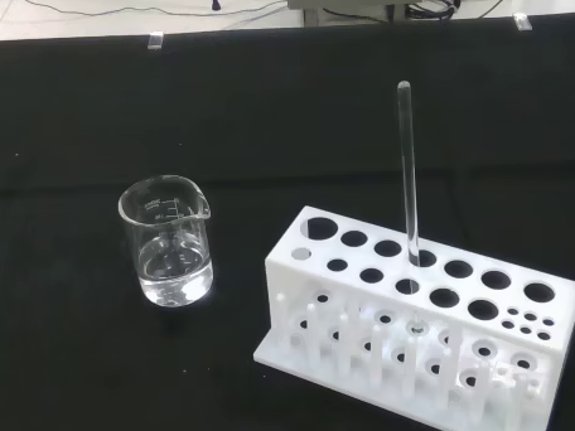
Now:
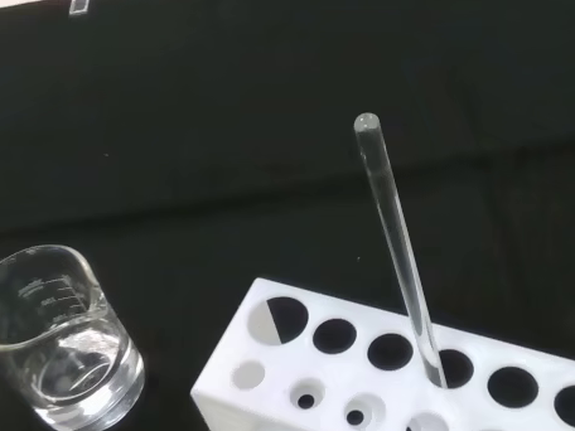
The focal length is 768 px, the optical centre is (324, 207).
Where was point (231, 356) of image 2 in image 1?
[290, 244]
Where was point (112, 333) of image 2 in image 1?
[201, 240]
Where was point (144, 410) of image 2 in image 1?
[213, 297]
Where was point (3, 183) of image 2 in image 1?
[104, 154]
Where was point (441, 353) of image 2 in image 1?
[419, 250]
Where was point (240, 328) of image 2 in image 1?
[295, 230]
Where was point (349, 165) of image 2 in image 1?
[357, 166]
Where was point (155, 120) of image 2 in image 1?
[217, 125]
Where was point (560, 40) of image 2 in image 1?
[508, 104]
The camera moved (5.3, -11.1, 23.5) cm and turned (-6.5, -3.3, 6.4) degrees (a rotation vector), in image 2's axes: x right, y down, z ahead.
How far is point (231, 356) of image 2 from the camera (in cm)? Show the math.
Match in image 1: (290, 244)
Lens distortion: small
Without the rotation = (290, 244) rotated by (6.5, 3.3, -6.4) degrees = (334, 158)
Parallax in y = 158 - 356 = -198 px
Pixels from centre = 158 - 207 = -49 px
Depth = (focal length * move down - pixels from centre * move ahead) / parallax = (768 * (-11.1) - (-49) * 23.5) / (-198) = (-8524.8 - (-1151.5)) / (-198) = -7373.3 / (-198) = 37.2 cm
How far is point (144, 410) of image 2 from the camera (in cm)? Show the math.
Match in image 1: (213, 297)
Lens distortion: small
Without the rotation = (213, 297) rotated by (6.5, 3.3, -6.4) degrees = (264, 219)
Parallax in y = 219 - 410 = -191 px
Pixels from centre = 219 - 207 = 12 px
Depth = (focal length * move down - pixels from centre * move ahead) / parallax = (768 * (-11.1) - 12 * 23.5) / (-191) = (-8524.8 - 282) / (-191) = -8806.8 / (-191) = 46.1 cm
